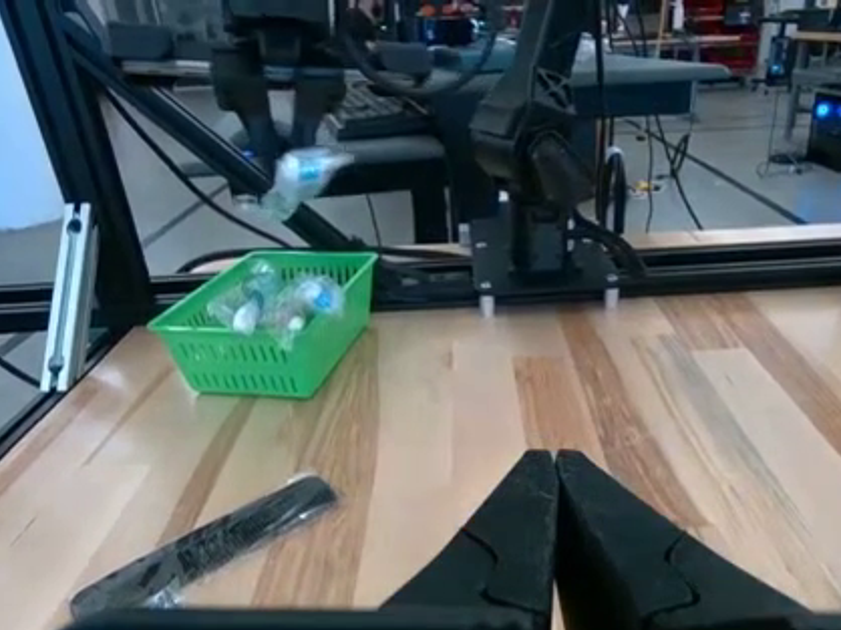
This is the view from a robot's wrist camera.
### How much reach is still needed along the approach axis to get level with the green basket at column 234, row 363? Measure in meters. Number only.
0.30

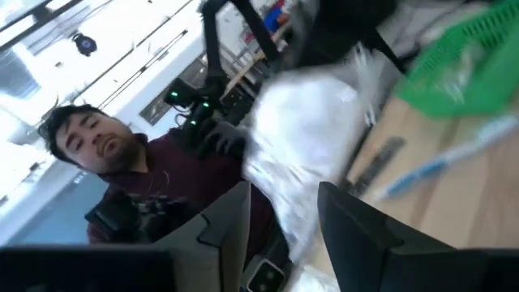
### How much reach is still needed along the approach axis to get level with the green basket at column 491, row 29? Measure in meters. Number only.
0.28

